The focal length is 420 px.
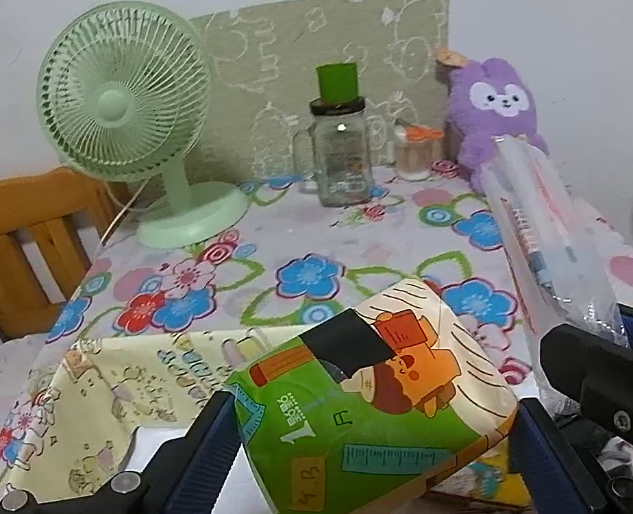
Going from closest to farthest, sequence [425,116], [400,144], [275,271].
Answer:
[275,271] → [400,144] → [425,116]

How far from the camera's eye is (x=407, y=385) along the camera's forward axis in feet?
0.343

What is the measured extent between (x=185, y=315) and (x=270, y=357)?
12.98 inches

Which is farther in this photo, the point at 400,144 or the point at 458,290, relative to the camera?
the point at 400,144

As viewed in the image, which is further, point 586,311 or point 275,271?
point 275,271

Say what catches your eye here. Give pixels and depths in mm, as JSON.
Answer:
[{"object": "flowered counter", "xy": [342, 231], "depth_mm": 519}, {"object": "green fan", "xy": [126, 94], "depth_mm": 396}, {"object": "green tissue pack", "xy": [369, 411], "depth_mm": 101}]

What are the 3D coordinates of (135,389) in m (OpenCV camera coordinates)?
(-0.130, 0.090, 0.268)

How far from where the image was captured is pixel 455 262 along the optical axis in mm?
434

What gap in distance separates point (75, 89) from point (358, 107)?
1.129 feet

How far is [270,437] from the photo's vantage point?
0.336 feet

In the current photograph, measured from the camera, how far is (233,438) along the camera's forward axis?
109mm

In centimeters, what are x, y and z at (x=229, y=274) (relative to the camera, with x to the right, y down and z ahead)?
(-10.0, 1.9, 47.9)

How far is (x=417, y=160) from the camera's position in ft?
1.988

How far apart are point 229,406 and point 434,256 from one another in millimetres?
372

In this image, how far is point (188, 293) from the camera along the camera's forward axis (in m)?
0.458

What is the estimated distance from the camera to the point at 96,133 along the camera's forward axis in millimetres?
416

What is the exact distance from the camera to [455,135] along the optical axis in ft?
2.133

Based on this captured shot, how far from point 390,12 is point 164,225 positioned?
1.492 feet
